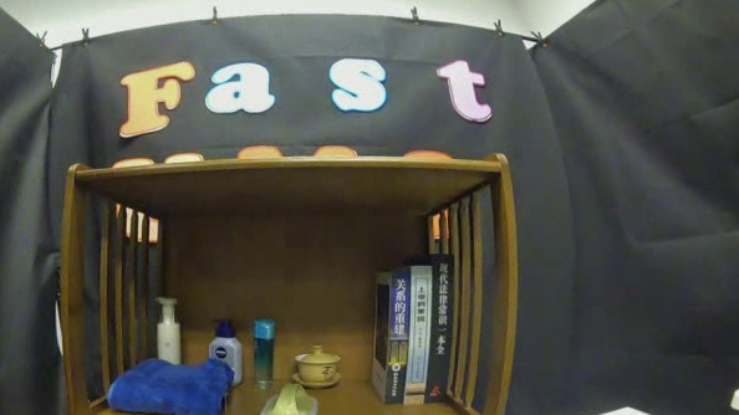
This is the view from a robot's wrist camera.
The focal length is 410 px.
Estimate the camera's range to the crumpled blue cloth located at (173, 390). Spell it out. forty-six centimetres
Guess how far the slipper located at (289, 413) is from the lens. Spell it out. forty-six centimetres
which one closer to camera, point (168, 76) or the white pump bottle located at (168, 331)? the white pump bottle located at (168, 331)
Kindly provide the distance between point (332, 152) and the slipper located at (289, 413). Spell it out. one hundred six centimetres
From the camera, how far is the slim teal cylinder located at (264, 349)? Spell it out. sixty-nine centimetres
